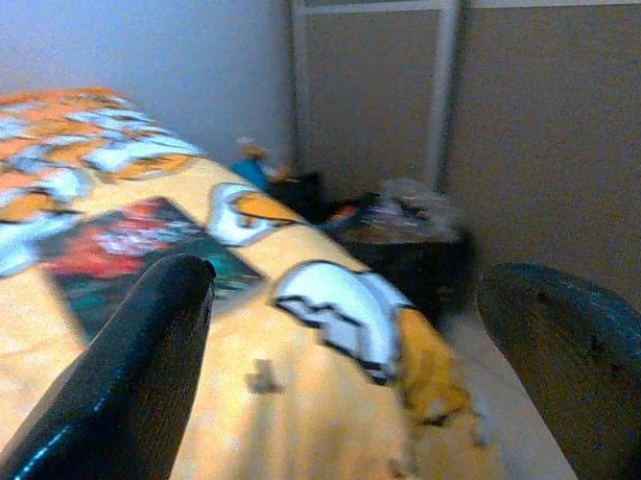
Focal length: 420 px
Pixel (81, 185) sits 54 cm from the camera.
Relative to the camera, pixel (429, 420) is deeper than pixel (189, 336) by 30 cm.
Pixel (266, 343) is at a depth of 31 cm.
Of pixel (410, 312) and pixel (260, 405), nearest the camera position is pixel (260, 405).
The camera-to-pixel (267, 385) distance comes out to 29 cm.
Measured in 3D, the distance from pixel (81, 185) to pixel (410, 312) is 44 cm.
